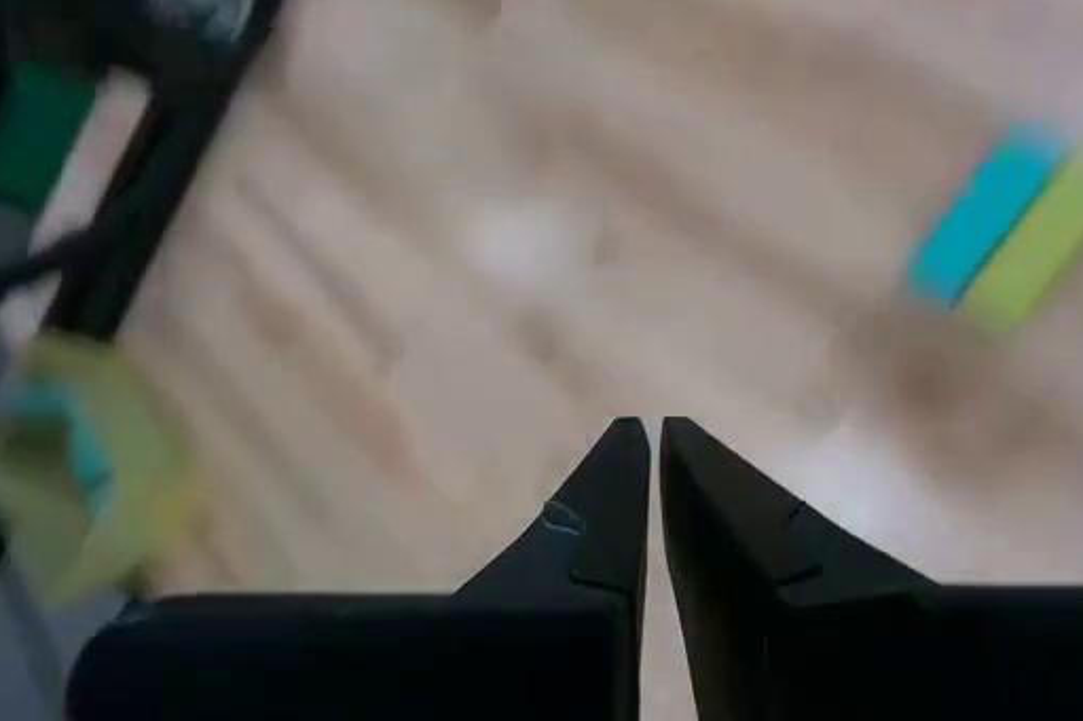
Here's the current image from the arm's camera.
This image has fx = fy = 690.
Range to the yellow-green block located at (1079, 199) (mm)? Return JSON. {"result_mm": 296}
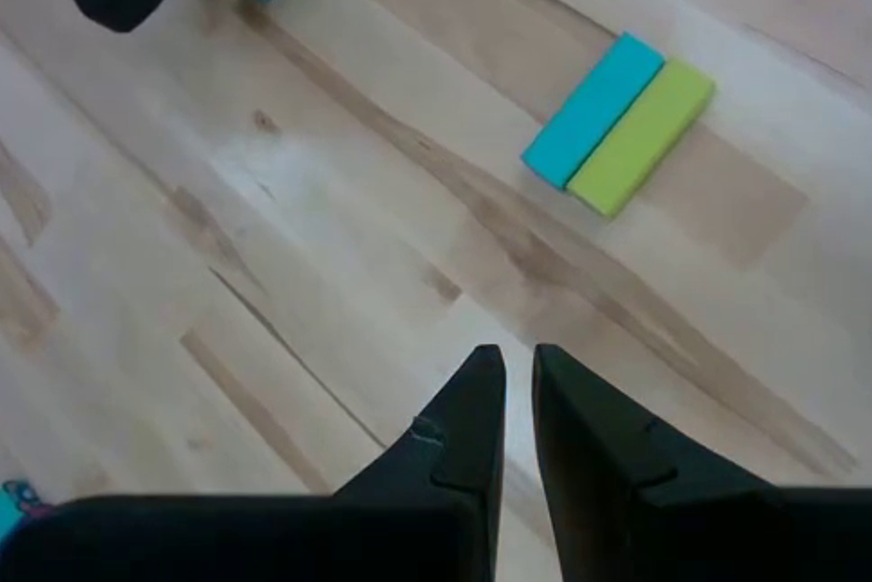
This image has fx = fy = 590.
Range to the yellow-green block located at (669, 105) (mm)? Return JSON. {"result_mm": 261}
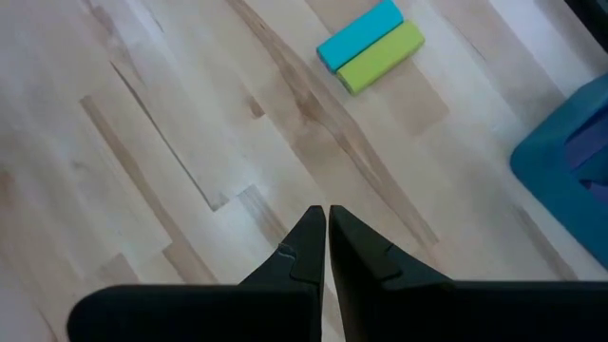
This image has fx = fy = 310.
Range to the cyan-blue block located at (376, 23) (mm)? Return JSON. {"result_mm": 260}
